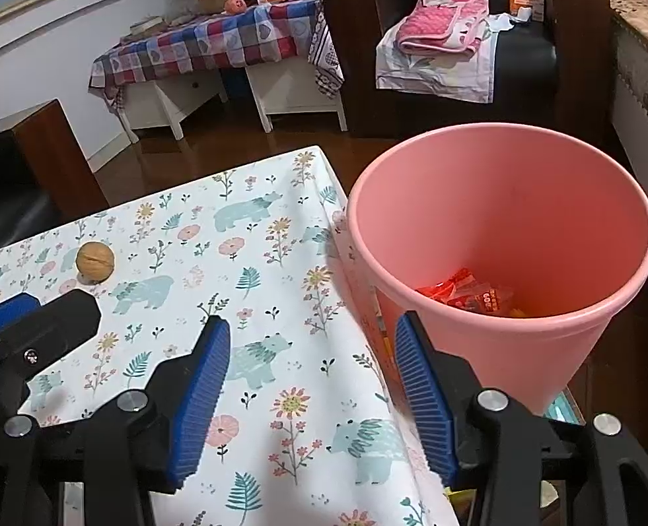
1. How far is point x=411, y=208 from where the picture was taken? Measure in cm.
Around 35.8 centimetres
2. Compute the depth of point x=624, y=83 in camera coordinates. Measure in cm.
Around 83.5 centimetres
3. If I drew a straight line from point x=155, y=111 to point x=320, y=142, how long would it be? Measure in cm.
Around 93.0 centimetres
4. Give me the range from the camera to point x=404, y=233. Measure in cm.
Around 36.8 centimetres
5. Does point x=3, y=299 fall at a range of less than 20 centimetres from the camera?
No
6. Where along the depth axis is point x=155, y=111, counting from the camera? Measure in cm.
Around 181.4 centimetres
